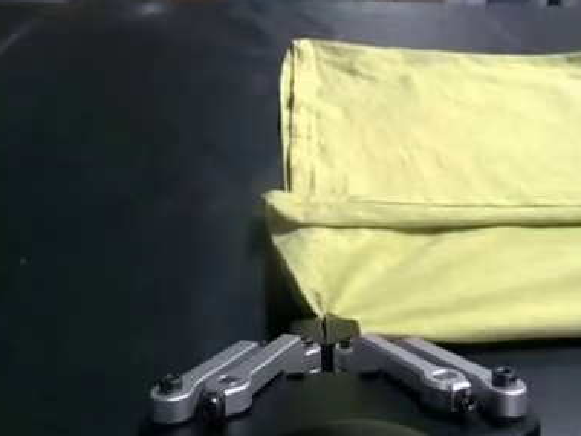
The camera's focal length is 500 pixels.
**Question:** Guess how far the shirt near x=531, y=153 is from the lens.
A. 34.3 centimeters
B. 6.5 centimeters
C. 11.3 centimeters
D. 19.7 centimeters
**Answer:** A

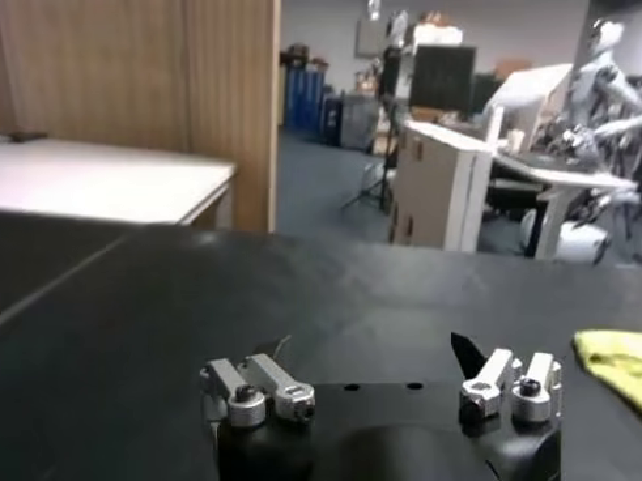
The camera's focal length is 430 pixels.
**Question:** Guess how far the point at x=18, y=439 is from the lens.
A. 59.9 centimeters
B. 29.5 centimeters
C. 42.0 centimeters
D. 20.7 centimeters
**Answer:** B

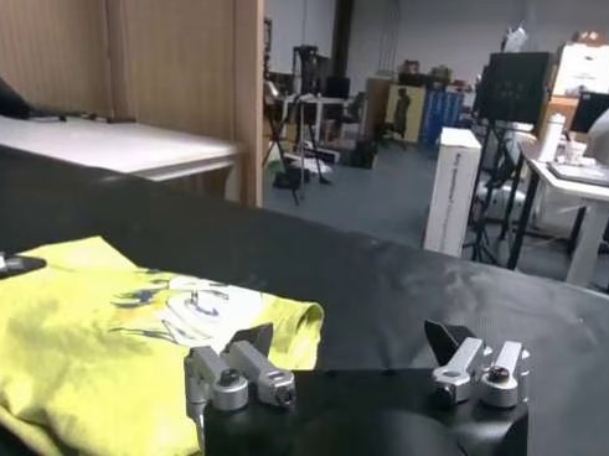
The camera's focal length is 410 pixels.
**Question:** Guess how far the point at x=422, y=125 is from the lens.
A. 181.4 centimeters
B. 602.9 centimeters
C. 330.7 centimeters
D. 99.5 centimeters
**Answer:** B

